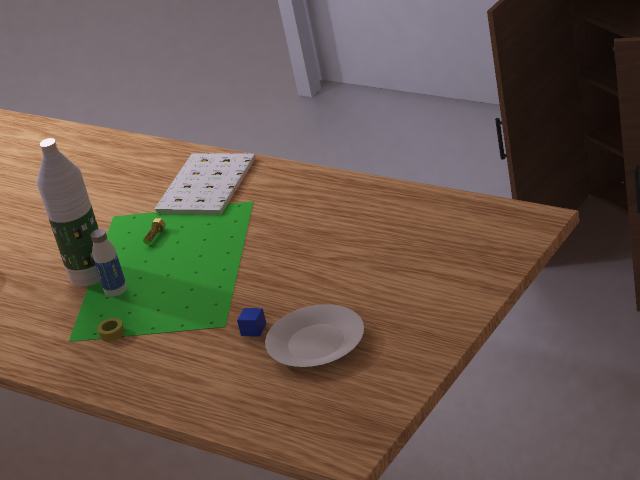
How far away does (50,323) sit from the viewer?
297.7cm

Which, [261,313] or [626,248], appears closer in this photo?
[261,313]

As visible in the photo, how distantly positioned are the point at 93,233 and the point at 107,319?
173 mm

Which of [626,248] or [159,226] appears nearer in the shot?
[159,226]

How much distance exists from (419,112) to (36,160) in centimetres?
153.1

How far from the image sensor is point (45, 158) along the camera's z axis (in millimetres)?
2932

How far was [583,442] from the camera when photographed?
11.026 feet

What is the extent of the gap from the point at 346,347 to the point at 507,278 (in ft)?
1.11

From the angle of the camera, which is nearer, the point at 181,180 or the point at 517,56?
the point at 181,180

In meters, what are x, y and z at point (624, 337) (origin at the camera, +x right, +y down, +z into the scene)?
(0.724, 0.232, 3.634)

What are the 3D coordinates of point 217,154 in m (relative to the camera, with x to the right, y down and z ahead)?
(-0.227, -0.189, 3.383)

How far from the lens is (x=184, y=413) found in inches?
105.10

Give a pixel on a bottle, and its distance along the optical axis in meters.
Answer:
(68, 213), 2.966 meters

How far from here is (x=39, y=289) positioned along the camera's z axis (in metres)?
3.08

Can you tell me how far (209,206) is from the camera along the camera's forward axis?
126.22 inches

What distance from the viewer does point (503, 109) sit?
144.71 inches

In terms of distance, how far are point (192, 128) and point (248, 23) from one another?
73.1cm

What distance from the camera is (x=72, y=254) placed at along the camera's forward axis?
9.906ft
